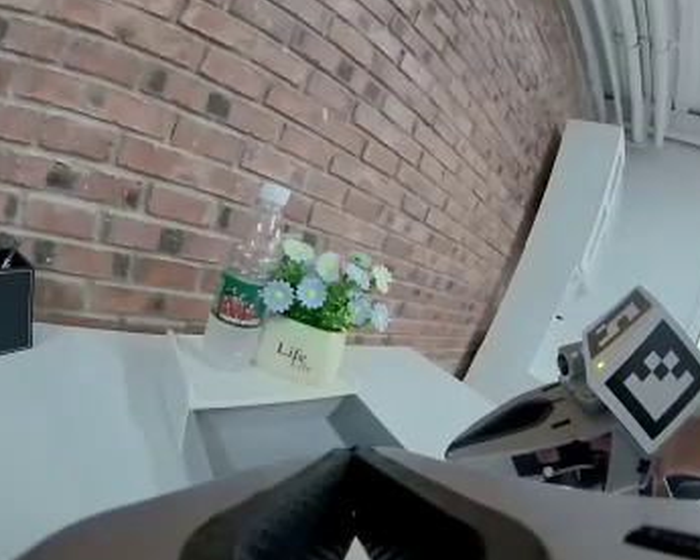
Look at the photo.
the spot at (358,441) camera depth (m):
0.39
the spot at (591,61) → the spot at (193,350) length (m):
2.43
the spot at (299,358) camera depth (m):
0.38
the spot at (591,61) or the spot at (116,216) in front:
spot at (116,216)
dist the spot at (116,216) to the spot at (173,203) (m):
0.09
